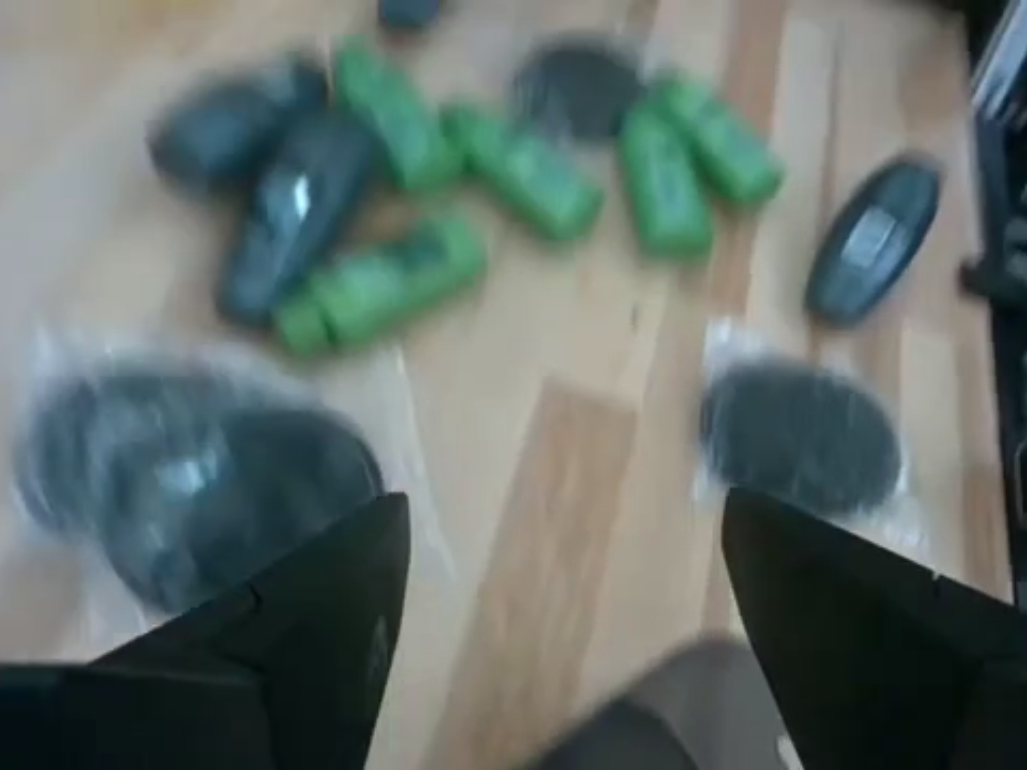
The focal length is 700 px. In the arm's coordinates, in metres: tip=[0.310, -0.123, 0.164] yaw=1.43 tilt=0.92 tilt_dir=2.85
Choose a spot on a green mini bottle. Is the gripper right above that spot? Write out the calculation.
Green mini bottle: at (533, 178)
Where the gripper would land: (455, 687)
Gap right in the picture ~ 0.026 m
Gap up in the picture ~ 0.232 m
Picture right, in the arm's axes = (cos(yaw), sin(yaw)) = (cos(1.43), sin(1.43)) = (0.140, 0.990)
Picture up, in the arm's axes = (-sin(yaw), cos(yaw)) = (-0.990, 0.140)
Move = gap right * picture right + gap up * picture up = 0.026 * (0.140, 0.990) + 0.232 * (-0.990, 0.140) = (-0.226, 0.058) m
New position = tip + move = (0.310, -0.123) + (-0.226, 0.058) = (0.084, -0.065) m
Distance to move = sqrt((-0.226)**2 + 0.058**2) = 0.233 m
Lined up (within 0.02 m)? 0.233 >= 0.02, so no
